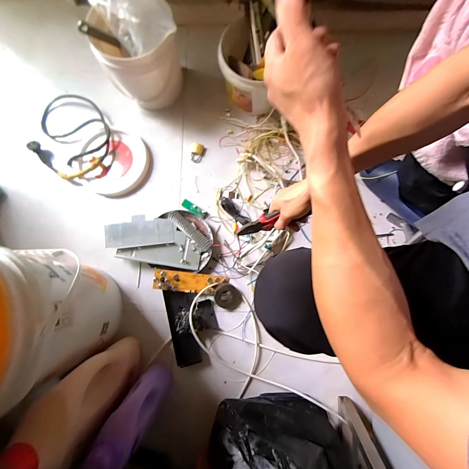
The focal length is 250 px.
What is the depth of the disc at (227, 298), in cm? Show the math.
Edges: (213, 297), (242, 297)
True size ≈ 8.1 cm
Size in pixels = 242 - 213 = 29 px
Depth = focal length * true size / size in pixels = 250 * 8.1 / 29 = 69.8 cm
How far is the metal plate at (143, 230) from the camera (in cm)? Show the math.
Edges: (105, 235), (174, 228)
True size ≈ 20.6 cm
Size in pixels = sqrt((174 - 105)^2 + (235 - 228)^2) = 69 px
Depth = focal length * true size / size in pixels = 250 * 20.6 / 69 = 74.6 cm
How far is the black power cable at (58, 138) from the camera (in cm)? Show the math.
Edges: (26, 144), (113, 144)
True size ≈ 27.6 cm
Size in pixels = 113 - 26 = 87 px
Depth = focal length * true size / size in pixels = 250 * 27.6 / 87 = 79.3 cm
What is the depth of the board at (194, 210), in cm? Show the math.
Edges: (182, 201), (207, 217)
True size ≈ 9.1 cm
Size in pixels = sqrt((207 - 182)^2 + (217 - 201)^2) = 30 px
Depth = focal length * true size / size in pixels = 250 * 9.1 / 30 = 75.8 cm
